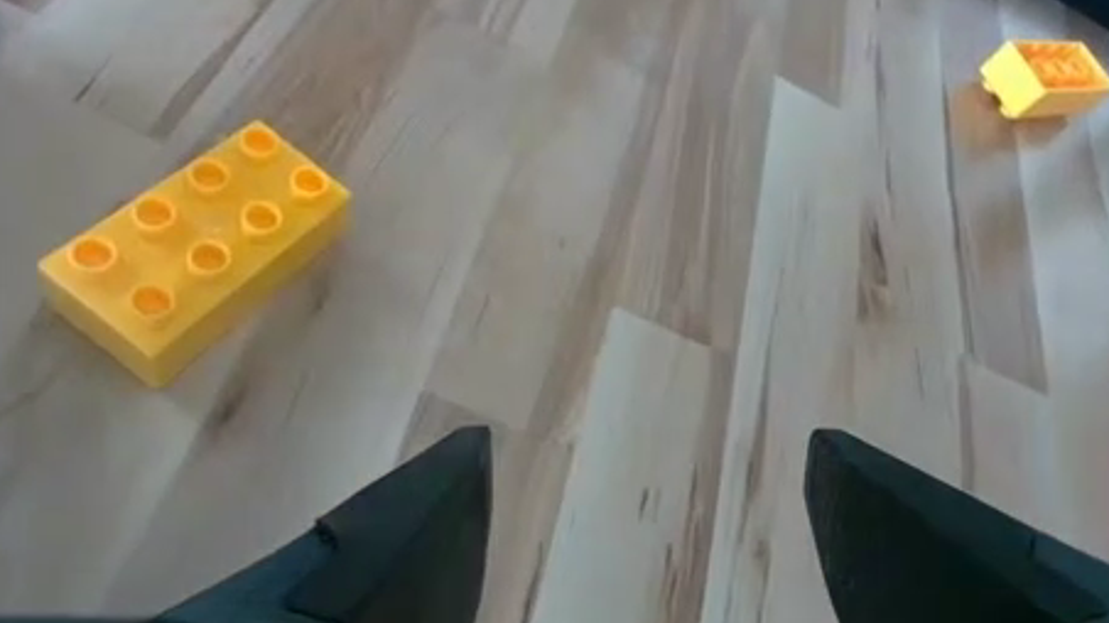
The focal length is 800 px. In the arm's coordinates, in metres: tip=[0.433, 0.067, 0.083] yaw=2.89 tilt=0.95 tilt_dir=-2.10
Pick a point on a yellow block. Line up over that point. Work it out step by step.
Yellow block: pixel (195, 246)
Going straight down, the gripper lands at: (492, 614)
Gap right in the image ≈ -0.079 m
Gap up in the image ≈ 0.067 m
Image right, in the arm's axes = (cos(yaw), sin(yaw)) = (cos(2.89), sin(2.89)) = (-0.969, 0.249)
Image up, in the arm's axes = (-sin(yaw), cos(yaw)) = (-0.249, -0.969)
Move = gap right · image right + gap up · image up = -0.079 · (-0.969, 0.249) + 0.067 · (-0.249, -0.969) = (0.060, -0.085) m
Target = tip + move = (0.433, 0.067) + (0.060, -0.085) = (0.493, -0.018) m
Length of the move = √(0.060² + (-0.085)²) = 0.104 m
Already lined up (within 0.02 m)? 0.104 ≥ 0.02, so no
